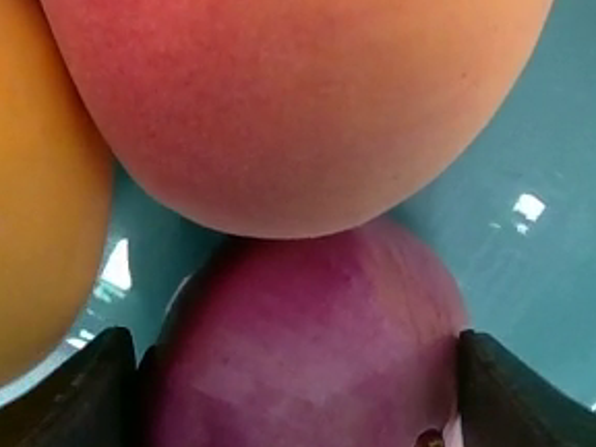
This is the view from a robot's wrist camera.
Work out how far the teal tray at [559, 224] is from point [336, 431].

9.6 centimeters

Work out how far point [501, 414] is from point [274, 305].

3.9 centimeters

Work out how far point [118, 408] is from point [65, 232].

3.4 centimeters

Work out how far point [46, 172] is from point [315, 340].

4.8 centimeters

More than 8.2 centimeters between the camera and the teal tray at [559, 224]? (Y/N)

Y

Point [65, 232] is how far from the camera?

10.8 centimeters

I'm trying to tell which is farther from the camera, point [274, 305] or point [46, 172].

point [274, 305]

